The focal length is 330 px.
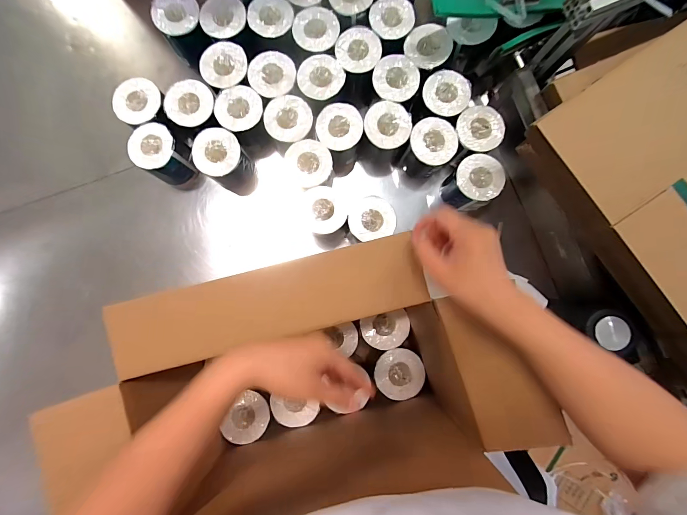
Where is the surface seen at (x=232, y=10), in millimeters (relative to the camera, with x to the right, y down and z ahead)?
(-219, -486, 640)

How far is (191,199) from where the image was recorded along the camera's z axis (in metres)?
0.735

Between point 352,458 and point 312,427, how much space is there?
0.335 ft

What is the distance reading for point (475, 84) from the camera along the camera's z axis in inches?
29.98

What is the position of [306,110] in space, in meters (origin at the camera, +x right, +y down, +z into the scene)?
(-0.071, -0.286, 0.631)

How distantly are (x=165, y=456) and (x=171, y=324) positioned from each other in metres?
0.151

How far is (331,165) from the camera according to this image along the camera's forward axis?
0.631 m

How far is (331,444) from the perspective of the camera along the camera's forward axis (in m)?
0.549

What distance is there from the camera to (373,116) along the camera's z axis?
637 mm

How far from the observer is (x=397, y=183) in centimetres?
77.1

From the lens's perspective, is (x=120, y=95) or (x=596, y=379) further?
(x=120, y=95)

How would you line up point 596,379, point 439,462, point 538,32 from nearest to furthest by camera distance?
point 596,379
point 439,462
point 538,32

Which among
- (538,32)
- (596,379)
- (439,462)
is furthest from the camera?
(538,32)

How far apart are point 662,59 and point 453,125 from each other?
30.3 cm

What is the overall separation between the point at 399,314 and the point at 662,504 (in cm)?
40.2

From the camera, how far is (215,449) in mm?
571

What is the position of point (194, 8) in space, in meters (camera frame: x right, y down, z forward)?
(-0.294, -0.493, 0.641)

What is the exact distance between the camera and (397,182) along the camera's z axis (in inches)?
30.41

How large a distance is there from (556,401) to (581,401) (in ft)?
0.079

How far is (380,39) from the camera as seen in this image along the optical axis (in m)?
0.641

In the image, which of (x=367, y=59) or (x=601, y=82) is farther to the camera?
(x=367, y=59)

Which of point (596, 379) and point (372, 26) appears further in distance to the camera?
point (372, 26)

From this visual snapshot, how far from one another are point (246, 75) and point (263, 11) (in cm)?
13.3
